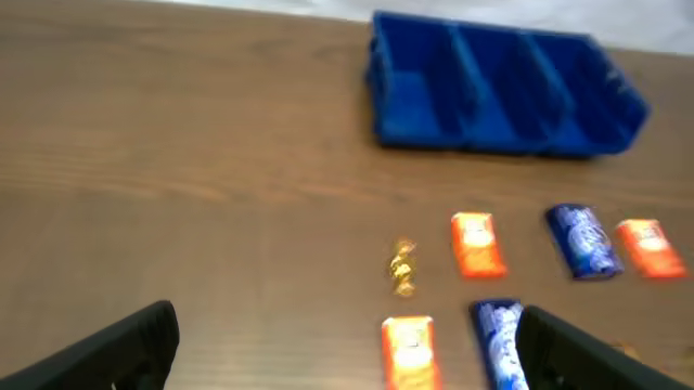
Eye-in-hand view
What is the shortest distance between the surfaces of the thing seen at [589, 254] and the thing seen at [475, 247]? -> Roughly 2.3 inches
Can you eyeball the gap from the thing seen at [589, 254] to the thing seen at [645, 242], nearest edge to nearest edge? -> Roughly 1.5 inches
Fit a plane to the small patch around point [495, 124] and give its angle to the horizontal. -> Roughly 3°
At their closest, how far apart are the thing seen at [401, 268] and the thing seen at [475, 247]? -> Roughly 1.5 inches
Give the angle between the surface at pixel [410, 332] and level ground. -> Roughly 2°
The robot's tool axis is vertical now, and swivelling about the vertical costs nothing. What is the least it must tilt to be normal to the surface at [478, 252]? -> Roughly 2°
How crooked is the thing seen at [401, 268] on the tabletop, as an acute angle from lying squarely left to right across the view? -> Roughly 82°
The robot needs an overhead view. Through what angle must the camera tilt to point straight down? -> Roughly 37°
